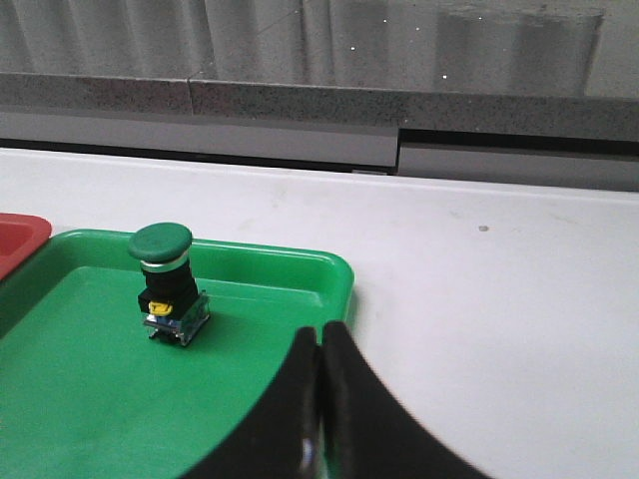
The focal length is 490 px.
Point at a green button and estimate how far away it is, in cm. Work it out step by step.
Location: (161, 241)
Endpoints: (129, 242), (191, 242)
Span in the image = 191 − 129 = 62 px
Physical span ≈ 3.7 cm
Depth = focal length × physical span ÷ span in the image = 490 × 3.7 ÷ 62 = 29.2 cm
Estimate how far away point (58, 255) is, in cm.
39.6
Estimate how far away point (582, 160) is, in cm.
49.8
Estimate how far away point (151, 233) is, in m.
0.31
